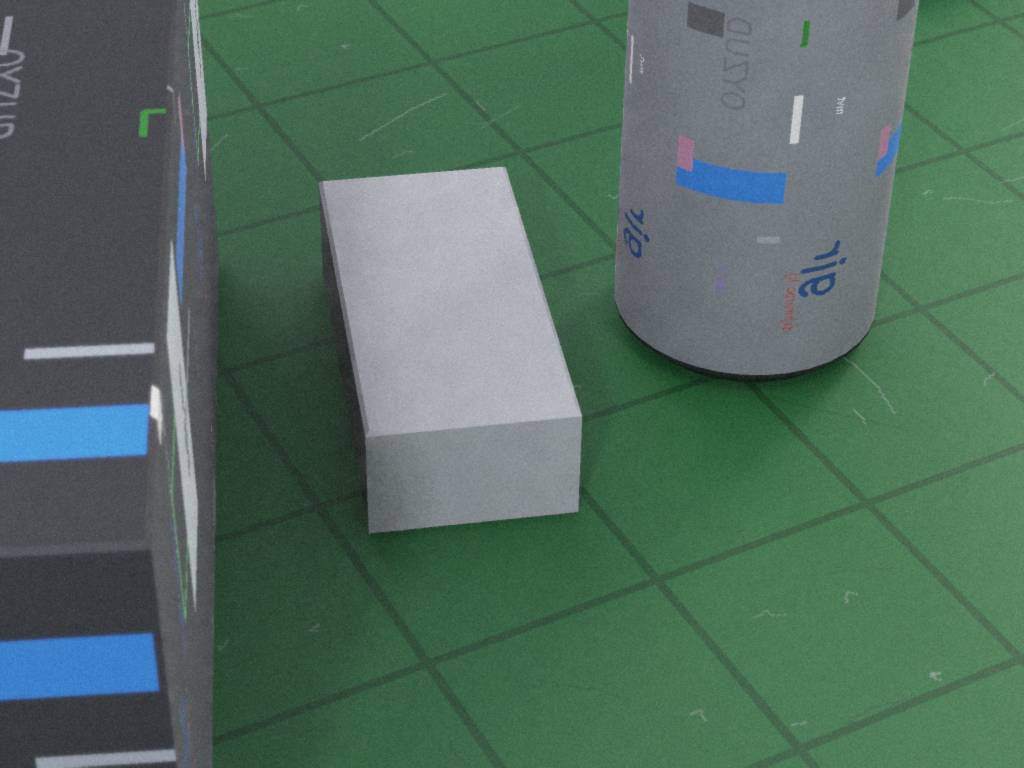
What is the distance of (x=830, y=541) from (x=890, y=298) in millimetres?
78

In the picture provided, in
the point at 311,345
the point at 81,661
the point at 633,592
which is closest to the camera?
the point at 81,661

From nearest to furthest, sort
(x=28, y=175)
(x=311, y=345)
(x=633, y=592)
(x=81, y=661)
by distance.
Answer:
(x=81, y=661) → (x=28, y=175) → (x=633, y=592) → (x=311, y=345)

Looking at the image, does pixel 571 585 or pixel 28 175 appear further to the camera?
pixel 571 585

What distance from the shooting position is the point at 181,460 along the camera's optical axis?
0.320 metres

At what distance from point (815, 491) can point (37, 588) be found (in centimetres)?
18.9

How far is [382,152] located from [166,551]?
0.768ft

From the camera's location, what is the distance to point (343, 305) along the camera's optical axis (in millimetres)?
418

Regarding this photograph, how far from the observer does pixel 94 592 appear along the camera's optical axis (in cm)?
26.3

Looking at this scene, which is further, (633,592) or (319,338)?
(319,338)

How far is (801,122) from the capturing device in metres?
0.398

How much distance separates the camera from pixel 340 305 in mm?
420

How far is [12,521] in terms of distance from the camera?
26.2 cm

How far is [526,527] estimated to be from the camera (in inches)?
15.94

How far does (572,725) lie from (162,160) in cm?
11.6

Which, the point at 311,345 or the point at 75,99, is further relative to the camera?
the point at 311,345

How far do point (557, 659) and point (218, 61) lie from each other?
0.705 feet

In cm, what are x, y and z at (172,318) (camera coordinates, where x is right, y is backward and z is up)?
(-4.8, -31.5, 0.9)

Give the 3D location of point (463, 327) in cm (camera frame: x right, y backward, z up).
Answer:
(-0.9, -41.2, 1.0)

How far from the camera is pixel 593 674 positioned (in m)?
0.376

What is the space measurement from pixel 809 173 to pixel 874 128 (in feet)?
0.049

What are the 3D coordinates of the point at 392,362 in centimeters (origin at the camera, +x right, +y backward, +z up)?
(-2.2, -40.3, 0.4)

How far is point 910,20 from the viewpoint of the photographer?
1.316 feet
